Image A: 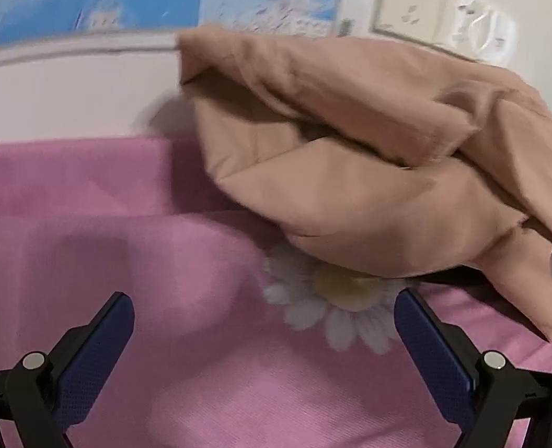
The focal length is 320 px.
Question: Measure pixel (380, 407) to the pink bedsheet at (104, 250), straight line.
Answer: approx 264 mm

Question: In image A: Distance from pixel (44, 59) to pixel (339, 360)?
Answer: Just about 413 mm.

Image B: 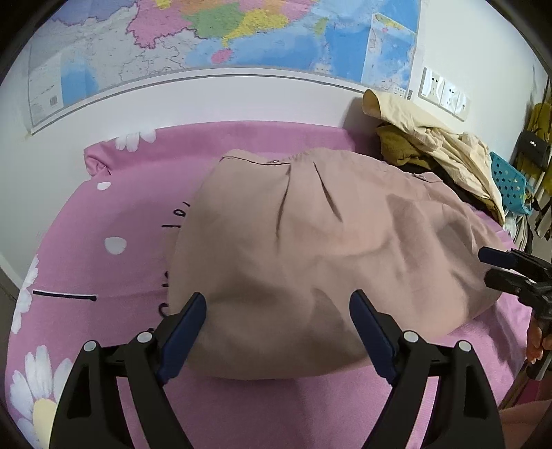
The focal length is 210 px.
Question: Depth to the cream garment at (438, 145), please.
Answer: Maybe 347 mm.

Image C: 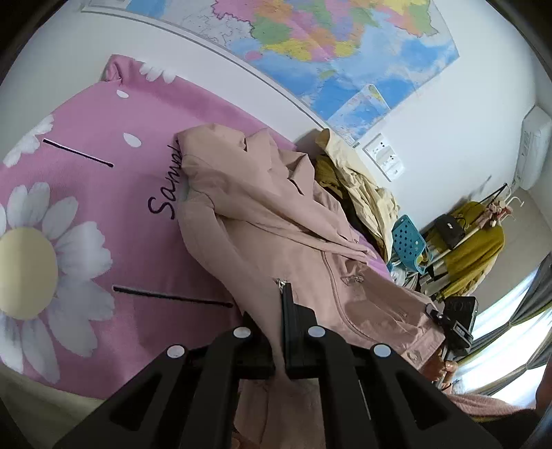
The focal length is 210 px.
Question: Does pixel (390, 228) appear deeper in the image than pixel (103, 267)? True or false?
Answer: true

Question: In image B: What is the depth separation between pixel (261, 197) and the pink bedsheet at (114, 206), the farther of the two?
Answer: Roughly 41 mm farther from the camera.

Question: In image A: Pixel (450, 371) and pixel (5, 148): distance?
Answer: My estimate is 448 mm.

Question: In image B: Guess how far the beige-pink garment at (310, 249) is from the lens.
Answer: Looks like 173 mm.

